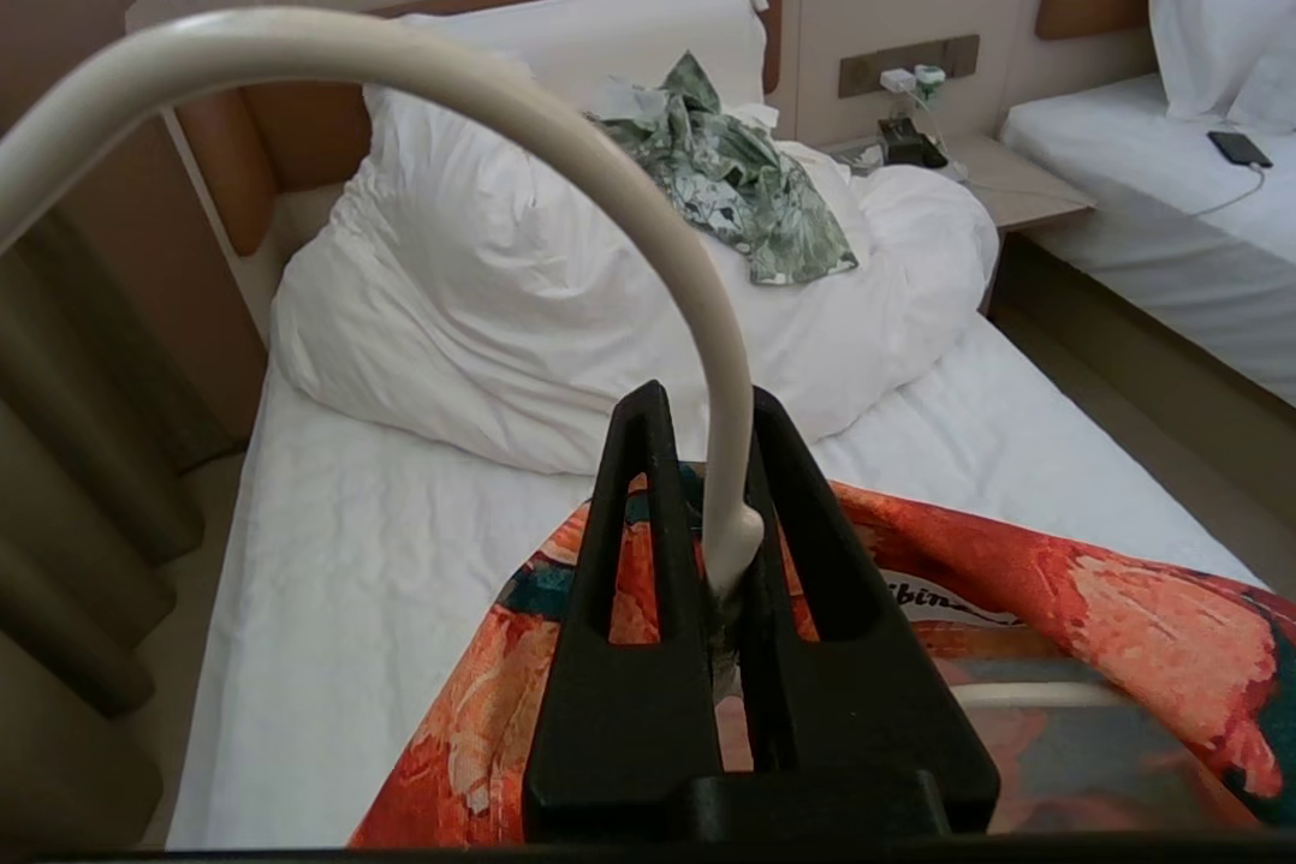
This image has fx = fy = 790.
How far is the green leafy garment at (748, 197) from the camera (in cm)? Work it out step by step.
True span ≈ 34.7 cm
Endpoints: (642, 88), (823, 275)
Span in pixels = √((823 − 642)² + (275 − 88)²) = 260 px
Depth = focal length × true span / span in pixels = 790 × 34.7 / 260 = 105.4 cm
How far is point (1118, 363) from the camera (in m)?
1.852
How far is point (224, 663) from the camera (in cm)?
91.8
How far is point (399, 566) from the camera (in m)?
0.997
